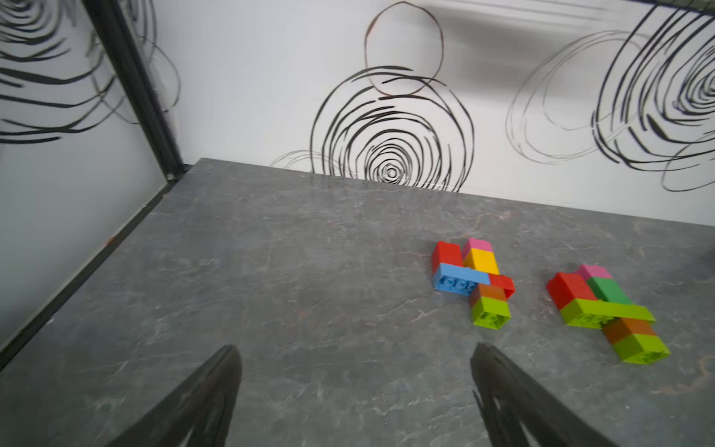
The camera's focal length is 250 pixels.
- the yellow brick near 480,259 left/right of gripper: Right.
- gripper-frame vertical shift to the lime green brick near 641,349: Down by 157 mm.
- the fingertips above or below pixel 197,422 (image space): Above.
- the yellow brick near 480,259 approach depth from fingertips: 230 mm.
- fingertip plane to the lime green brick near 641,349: 130 mm.
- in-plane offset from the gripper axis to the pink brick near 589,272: Right by 334 mm / down by 129 mm.
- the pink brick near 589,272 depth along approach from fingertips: 227 mm.
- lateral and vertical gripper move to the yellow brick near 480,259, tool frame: Right by 176 mm / down by 111 mm.
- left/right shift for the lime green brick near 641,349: Right by 325 mm.
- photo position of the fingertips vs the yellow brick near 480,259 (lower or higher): Lower.
